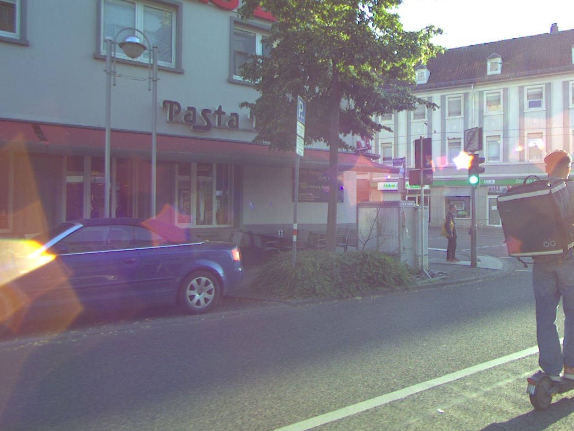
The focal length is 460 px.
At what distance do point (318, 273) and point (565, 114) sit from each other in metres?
32.9

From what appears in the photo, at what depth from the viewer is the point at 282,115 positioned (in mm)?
9709

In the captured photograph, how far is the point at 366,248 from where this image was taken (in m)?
9.03

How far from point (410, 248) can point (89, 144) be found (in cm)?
706

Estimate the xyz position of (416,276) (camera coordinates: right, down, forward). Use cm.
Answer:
(269, 122, 958)

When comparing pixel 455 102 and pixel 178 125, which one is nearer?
pixel 178 125

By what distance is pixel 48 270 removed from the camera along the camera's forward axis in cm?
563

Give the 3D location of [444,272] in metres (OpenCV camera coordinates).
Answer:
(3.56, 1.24, 10.43)

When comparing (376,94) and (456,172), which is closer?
(376,94)

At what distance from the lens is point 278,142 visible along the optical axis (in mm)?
10488

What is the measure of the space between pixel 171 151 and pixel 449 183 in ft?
105

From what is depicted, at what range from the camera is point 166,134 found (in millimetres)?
10845

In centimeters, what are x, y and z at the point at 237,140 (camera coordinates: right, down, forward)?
(-129, -187, 1194)

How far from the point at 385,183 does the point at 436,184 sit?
425 cm

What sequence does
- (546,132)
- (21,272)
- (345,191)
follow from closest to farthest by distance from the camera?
(21,272)
(345,191)
(546,132)

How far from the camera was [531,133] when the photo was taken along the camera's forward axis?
1362 inches

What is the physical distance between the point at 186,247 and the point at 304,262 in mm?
2319

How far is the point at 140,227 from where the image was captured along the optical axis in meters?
7.46

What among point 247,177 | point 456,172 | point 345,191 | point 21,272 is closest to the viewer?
point 21,272

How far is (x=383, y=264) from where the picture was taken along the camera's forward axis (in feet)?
29.1

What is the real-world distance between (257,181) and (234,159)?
8.48 feet

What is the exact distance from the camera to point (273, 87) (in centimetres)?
1042
